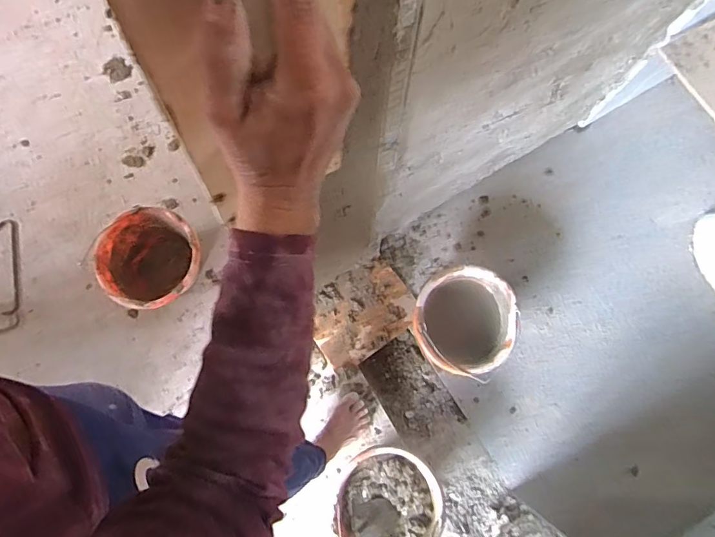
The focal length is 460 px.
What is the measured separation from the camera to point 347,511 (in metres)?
1.001

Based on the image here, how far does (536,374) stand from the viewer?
118.7 centimetres

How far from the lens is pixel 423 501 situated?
1009 mm

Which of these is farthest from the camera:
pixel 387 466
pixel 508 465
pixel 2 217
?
pixel 2 217

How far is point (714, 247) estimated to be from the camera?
1.217 metres

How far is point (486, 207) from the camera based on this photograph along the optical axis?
1303 mm

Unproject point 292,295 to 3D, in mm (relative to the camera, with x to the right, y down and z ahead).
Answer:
(-43, 18, 311)

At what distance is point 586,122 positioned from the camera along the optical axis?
131.2cm

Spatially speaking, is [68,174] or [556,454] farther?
[68,174]

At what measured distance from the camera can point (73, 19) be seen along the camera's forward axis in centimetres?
138.8

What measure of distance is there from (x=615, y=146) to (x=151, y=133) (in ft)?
4.352

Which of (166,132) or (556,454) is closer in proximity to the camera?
(556,454)

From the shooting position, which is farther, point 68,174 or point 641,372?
point 68,174

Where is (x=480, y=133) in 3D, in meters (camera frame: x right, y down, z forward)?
(0.230, -0.253, 0.871)

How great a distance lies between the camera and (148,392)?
118.4cm

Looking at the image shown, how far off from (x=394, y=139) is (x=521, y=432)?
35.12 inches

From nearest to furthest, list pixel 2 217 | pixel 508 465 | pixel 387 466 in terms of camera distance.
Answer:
1. pixel 387 466
2. pixel 508 465
3. pixel 2 217

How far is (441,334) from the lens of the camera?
1.111m

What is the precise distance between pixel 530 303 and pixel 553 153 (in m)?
0.432

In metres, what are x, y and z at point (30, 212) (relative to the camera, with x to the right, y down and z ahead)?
(-0.907, -0.157, 1.290)

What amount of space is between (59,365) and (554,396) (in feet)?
4.198

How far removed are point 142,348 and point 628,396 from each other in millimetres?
1250

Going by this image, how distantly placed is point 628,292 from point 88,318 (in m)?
1.442
